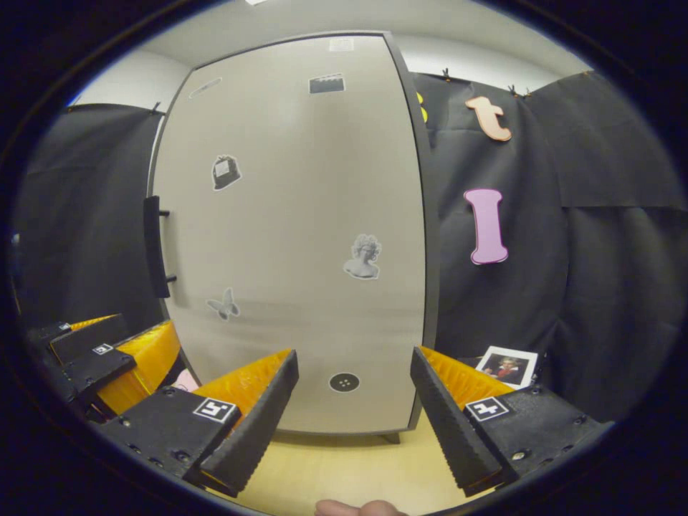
Question: Tell me the distance between point column 393, row 290 and the small round black sticker at pixel column 344, row 383. Answer in millimetres. Leave out the unit.
Answer: 157

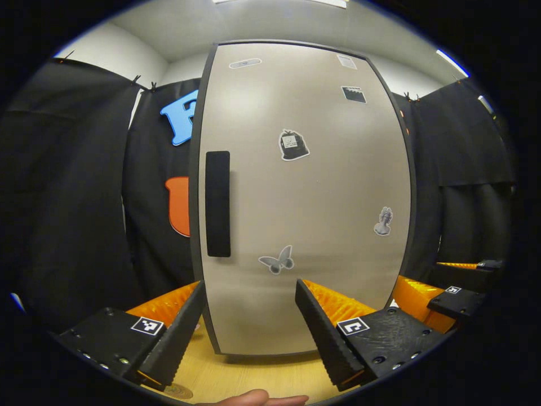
Question: Tell me the distance between point column 353, row 226 and point column 398, row 198. Answer in millimetres. Leave out the unit.
Answer: 91

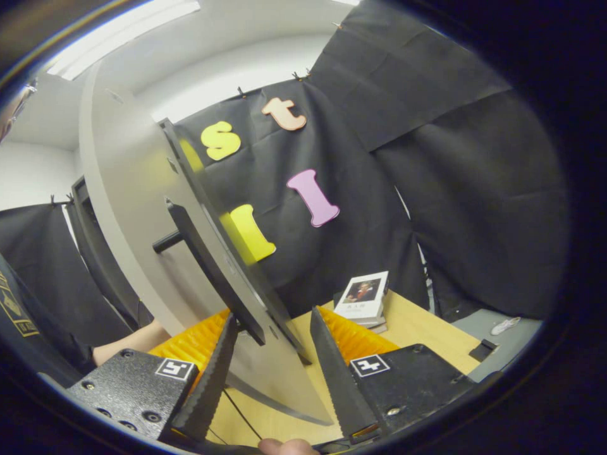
Question: Tell me the distance between point column 309, row 198 and point column 406, row 129. Answer in millimetres. Leave out the unit.
Answer: 683

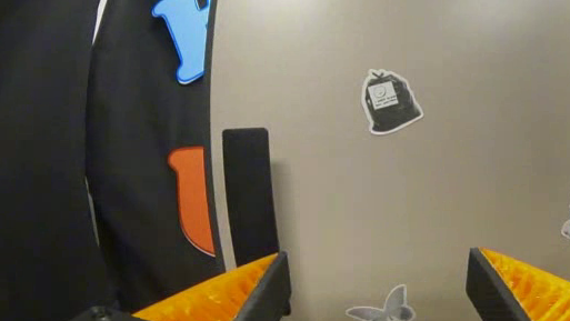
Question: Tell me the distance between point column 188, row 90 and the beige cabinet door at pixel column 422, row 162. Answer in millimetres. Leave out the unit.
Answer: 691

